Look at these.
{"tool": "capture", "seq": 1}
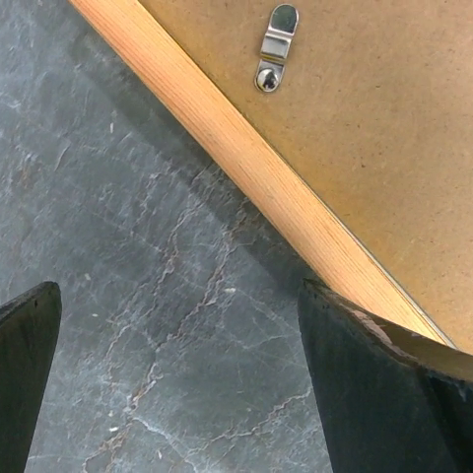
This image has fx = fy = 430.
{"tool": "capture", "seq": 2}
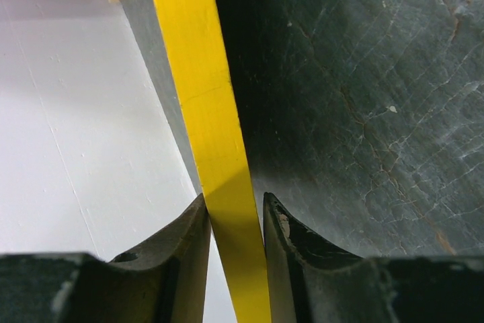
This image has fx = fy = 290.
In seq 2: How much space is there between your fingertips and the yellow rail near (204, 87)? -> About 6.3 cm straight-line.
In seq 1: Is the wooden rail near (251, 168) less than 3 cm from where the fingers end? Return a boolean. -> false
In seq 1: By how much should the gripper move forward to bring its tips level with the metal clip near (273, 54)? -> The metal clip near (273, 54): 5.0 cm.
